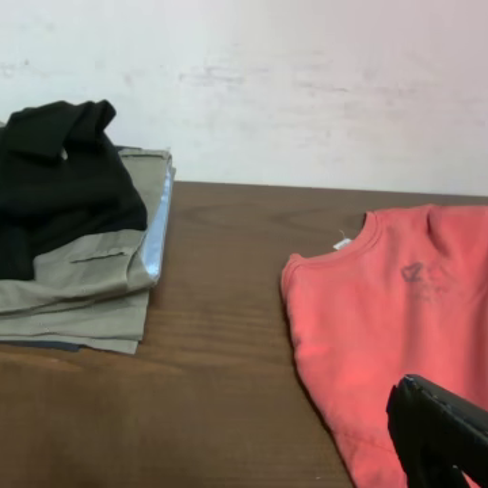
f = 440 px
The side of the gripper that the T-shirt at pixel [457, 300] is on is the right.
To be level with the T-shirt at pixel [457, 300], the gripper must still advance 27.6 cm.
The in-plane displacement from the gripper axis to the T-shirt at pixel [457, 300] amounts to 25.6 cm to the right and 15.5 cm down.
